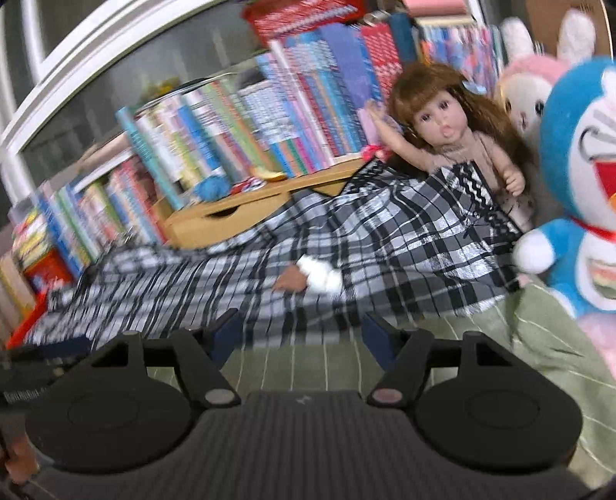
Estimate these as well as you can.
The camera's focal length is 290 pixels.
i need the depth for the point at (338, 351)
Answer:
251 millimeters
When you look at this picture and think about how far things are from the camera, which would you say is nearer, the point at (495, 230) or the point at (218, 290)?
Answer:
the point at (495, 230)
Depth to the point at (323, 365), please.
Answer:
242 millimeters
